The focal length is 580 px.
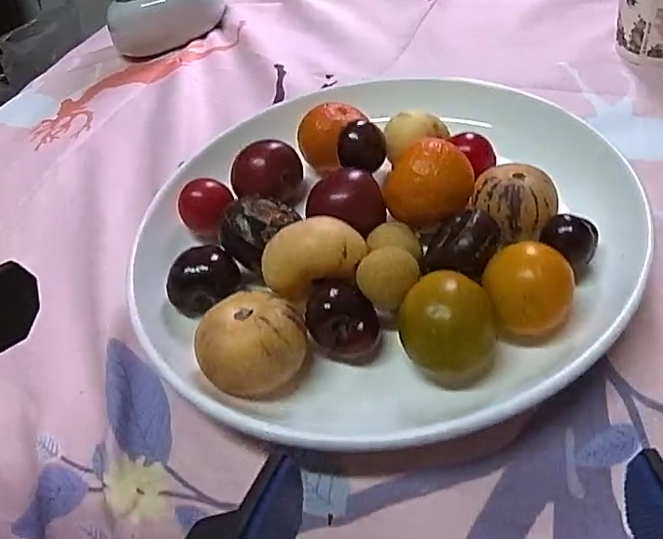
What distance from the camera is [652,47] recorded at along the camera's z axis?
0.383 m

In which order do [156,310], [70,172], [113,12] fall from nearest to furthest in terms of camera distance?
[156,310], [70,172], [113,12]

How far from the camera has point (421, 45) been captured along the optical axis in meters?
0.472

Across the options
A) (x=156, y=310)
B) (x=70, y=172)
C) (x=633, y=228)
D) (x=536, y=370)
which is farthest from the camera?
(x=70, y=172)

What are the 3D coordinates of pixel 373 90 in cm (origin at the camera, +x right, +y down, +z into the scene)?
(2.3, -11.5, 35.8)

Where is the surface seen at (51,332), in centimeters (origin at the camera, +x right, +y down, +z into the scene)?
(-16.4, 3.2, 30.3)

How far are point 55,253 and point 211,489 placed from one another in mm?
218

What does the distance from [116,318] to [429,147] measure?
0.183 meters

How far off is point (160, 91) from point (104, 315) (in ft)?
0.893

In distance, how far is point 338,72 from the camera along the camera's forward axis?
45.5 cm

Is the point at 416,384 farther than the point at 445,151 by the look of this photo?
No

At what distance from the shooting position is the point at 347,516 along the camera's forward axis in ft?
0.650

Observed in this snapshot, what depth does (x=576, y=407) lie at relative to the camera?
0.206 m

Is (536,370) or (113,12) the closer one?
(536,370)

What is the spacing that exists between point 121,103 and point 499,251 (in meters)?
0.417

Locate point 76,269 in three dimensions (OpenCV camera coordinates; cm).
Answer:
(-16.2, -0.3, 33.8)

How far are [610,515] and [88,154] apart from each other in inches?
17.64

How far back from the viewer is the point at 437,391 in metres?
0.221

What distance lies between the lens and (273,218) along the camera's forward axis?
274 mm

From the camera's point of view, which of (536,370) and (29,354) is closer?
(536,370)

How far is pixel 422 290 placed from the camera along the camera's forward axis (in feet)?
0.709

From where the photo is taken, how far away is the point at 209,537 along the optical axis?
0.089 metres

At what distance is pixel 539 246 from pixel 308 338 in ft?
0.350
